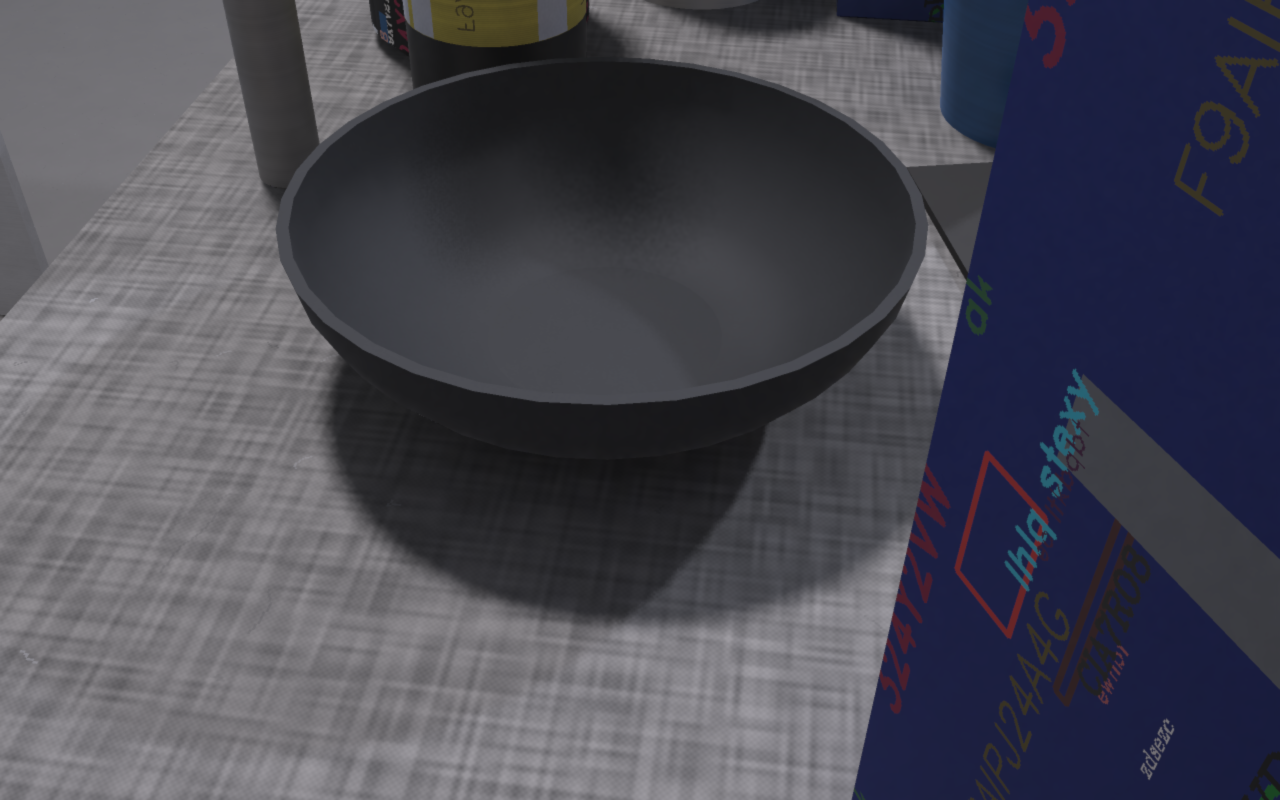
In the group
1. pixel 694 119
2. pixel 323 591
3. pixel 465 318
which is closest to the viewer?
pixel 323 591

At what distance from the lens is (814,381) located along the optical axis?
0.267m

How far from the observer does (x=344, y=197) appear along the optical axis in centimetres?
33.2

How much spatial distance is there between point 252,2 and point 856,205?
18.3 cm

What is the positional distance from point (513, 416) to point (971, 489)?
119 mm

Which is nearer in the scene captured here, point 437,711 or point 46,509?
point 437,711

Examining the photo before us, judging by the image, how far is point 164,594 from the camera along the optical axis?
270mm

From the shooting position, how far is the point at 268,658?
25.7 cm

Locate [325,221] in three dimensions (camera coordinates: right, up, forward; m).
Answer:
(-0.082, 0.046, 0.322)

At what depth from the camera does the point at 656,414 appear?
25.3 centimetres

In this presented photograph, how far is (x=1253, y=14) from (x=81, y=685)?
239 mm

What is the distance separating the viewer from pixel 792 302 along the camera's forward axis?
1.111ft

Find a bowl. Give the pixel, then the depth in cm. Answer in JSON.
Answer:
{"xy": [602, 252], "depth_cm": 36.5}

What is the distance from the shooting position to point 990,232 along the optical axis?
5.53 inches

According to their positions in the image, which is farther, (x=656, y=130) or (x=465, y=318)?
(x=656, y=130)

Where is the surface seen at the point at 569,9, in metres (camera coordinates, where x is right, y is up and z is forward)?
(-0.022, 0.124, 0.396)

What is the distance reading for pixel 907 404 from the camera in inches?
12.67

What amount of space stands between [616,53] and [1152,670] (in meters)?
0.388
